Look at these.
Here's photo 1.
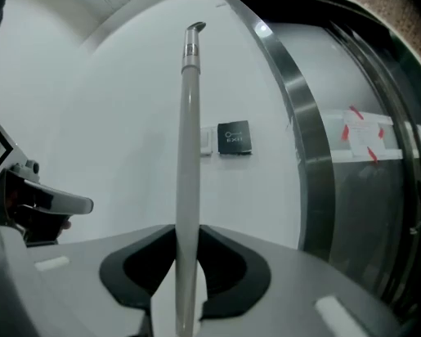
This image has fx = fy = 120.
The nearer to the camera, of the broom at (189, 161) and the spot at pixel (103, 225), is the broom at (189, 161).
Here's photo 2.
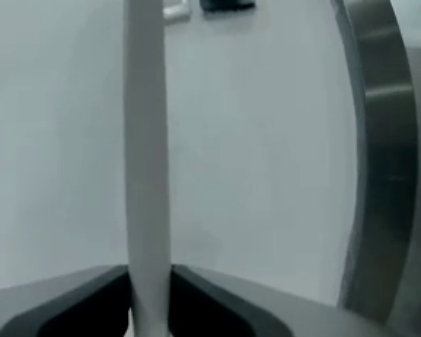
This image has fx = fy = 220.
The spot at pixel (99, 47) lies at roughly 35.7 cm from the camera.
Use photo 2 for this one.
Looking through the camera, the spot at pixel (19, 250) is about 42.2 cm away.
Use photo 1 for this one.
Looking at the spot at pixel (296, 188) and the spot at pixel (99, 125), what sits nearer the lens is the spot at pixel (296, 188).
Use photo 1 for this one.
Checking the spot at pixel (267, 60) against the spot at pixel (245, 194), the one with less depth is the spot at pixel (245, 194).
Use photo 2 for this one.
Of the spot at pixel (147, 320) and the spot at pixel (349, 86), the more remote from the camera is the spot at pixel (349, 86).
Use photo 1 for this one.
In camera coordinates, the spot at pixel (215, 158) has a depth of 34.1 cm.
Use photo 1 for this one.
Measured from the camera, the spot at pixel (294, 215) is 26.7 cm away.
